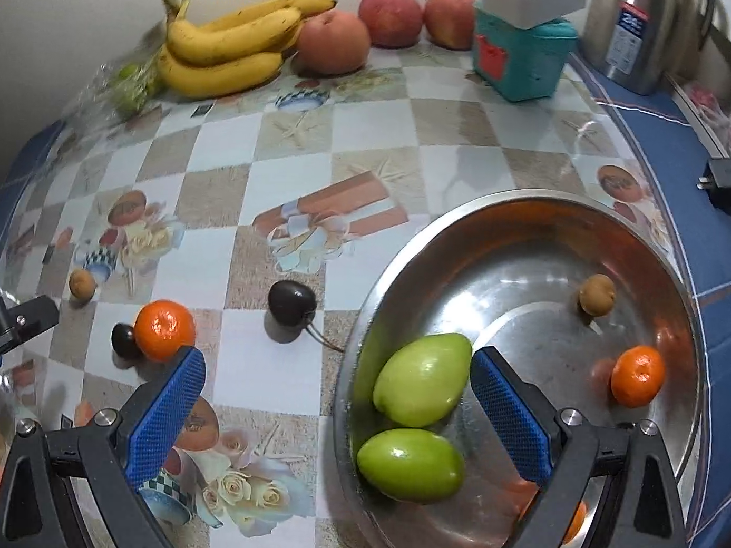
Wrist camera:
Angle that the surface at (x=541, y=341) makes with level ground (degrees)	0
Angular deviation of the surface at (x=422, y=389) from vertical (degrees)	84
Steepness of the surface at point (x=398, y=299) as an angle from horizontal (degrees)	55
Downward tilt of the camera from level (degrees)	67
